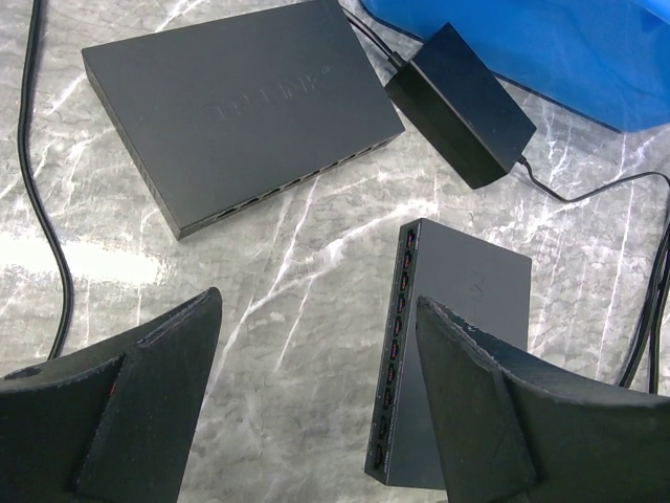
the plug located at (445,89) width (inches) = 2.6
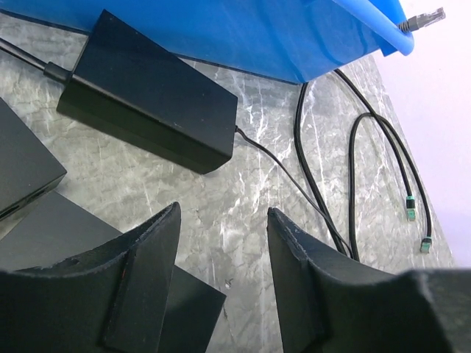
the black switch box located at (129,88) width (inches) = 2.5
